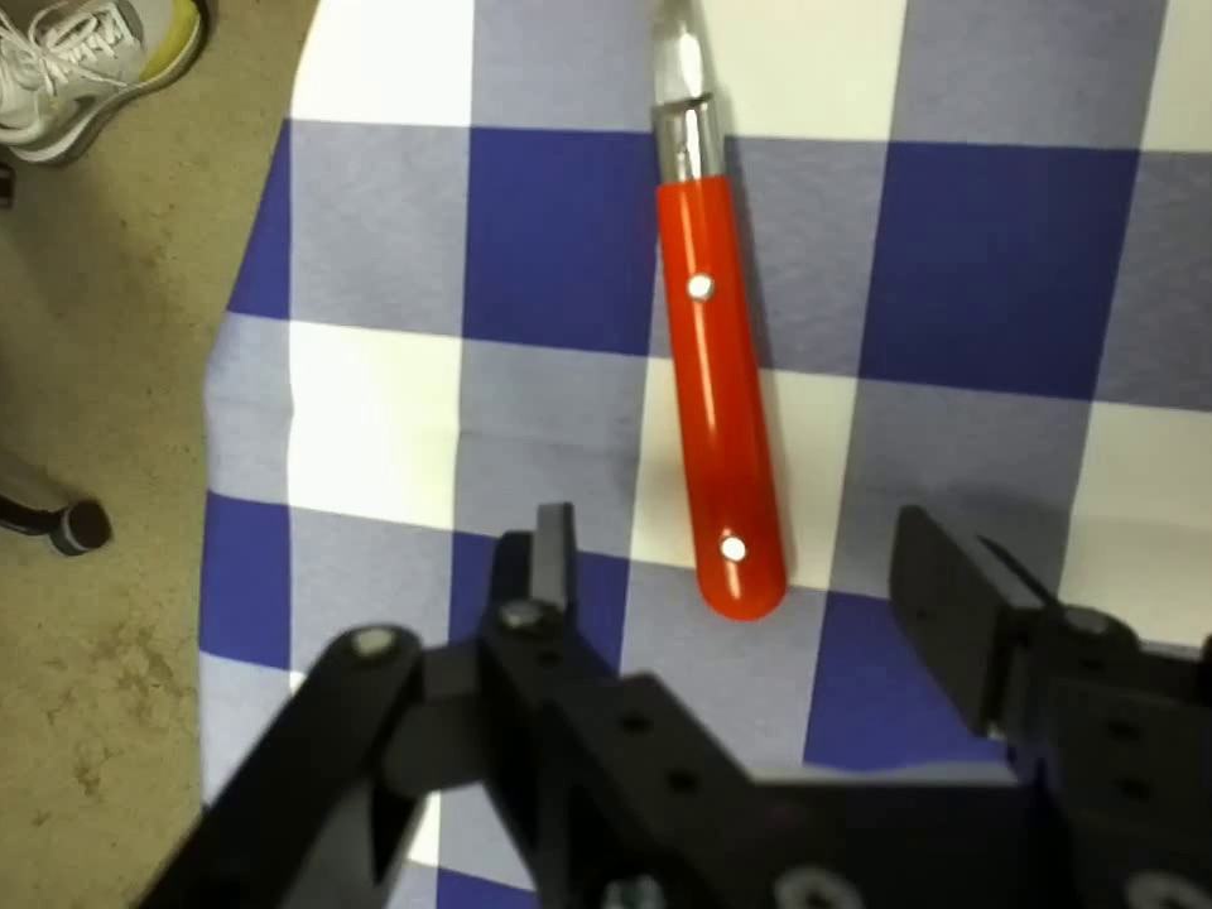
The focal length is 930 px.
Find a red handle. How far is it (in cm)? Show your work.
Location: (729, 484)
Edges: (692, 180), (746, 619)
Size in the image = sqrt((746 - 692)^2 + (619 - 180)^2) = 442 px
Physical size: about 8.6 cm
Depth = focal length * physical size / size in the image = 930 * 8.6 / 442 = 18.1 cm
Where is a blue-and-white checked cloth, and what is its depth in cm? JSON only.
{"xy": [1053, 178], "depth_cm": 16.1}
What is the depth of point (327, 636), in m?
0.226
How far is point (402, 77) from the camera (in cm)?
19.1
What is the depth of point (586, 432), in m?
0.196
